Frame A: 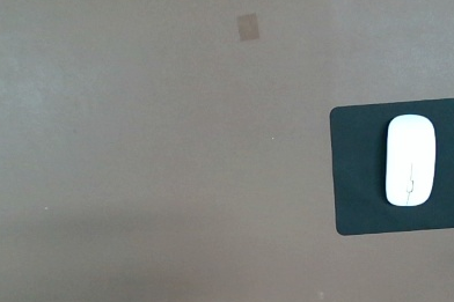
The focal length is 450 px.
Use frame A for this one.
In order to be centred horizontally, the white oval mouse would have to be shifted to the left.
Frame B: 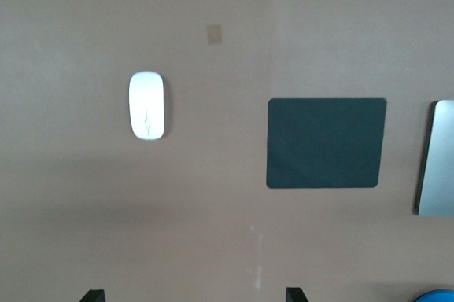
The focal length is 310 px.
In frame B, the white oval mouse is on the left.
